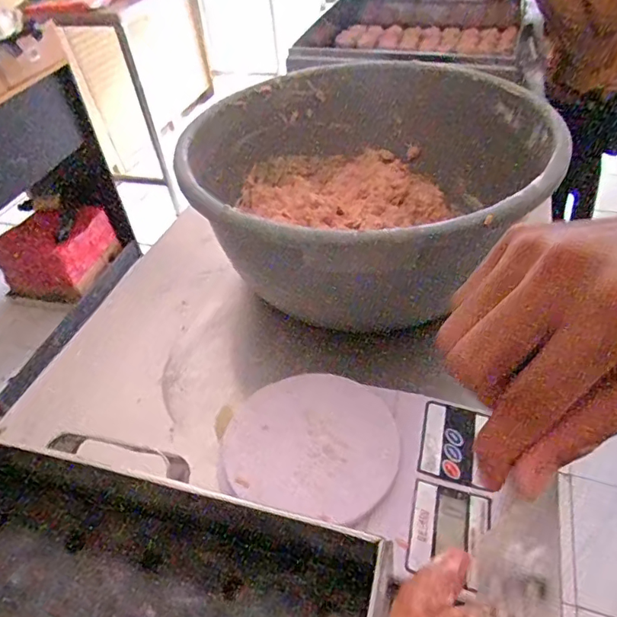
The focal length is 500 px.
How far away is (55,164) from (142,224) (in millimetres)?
412

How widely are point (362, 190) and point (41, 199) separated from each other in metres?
1.46

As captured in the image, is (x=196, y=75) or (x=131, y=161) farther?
(x=196, y=75)

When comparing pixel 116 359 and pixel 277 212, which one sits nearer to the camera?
pixel 116 359

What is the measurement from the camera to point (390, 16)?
123.1cm

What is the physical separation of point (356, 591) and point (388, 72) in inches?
23.05

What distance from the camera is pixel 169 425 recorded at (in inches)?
18.25

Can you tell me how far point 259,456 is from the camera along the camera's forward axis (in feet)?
1.27

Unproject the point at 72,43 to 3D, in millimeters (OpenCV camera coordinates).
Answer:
(-924, -1038, 1955)

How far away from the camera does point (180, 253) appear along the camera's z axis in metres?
0.65

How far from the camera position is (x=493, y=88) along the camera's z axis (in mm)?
543

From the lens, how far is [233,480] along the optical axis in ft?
1.23

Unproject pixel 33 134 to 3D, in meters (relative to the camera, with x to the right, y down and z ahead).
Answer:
(-0.831, -0.525, 1.505)

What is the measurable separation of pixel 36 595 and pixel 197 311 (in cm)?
29.8

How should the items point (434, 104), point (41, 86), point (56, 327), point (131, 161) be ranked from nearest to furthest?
1. point (434, 104)
2. point (41, 86)
3. point (56, 327)
4. point (131, 161)

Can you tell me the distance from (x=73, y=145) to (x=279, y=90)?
122.1 centimetres

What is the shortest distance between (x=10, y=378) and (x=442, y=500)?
1.74m

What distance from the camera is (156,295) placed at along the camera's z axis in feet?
2.00

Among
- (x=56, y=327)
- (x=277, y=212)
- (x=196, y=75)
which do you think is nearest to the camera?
(x=277, y=212)

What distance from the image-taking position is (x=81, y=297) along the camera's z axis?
5.747 ft

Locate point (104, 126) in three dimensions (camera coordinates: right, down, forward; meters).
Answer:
(-0.881, -0.785, 2.156)

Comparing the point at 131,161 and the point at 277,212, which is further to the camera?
the point at 131,161

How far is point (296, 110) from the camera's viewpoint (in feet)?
2.09
